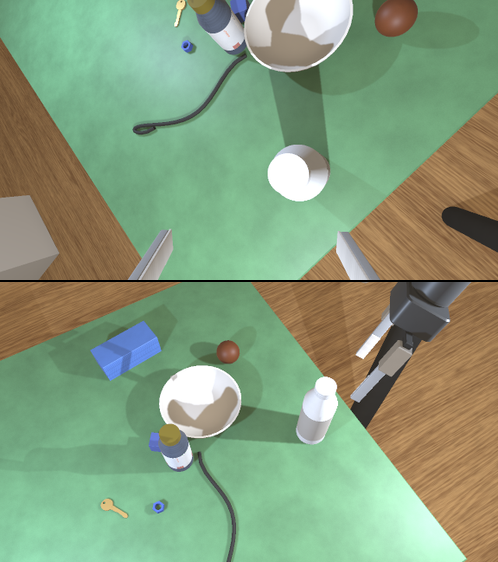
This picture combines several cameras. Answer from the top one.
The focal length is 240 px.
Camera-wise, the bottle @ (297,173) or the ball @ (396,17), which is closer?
bottle
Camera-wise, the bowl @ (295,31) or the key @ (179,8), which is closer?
bowl
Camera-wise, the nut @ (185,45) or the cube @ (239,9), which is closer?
cube
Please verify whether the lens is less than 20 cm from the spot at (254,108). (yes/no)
No.
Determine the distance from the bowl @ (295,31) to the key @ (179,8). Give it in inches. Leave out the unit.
8.5
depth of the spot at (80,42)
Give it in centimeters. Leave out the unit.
50.2
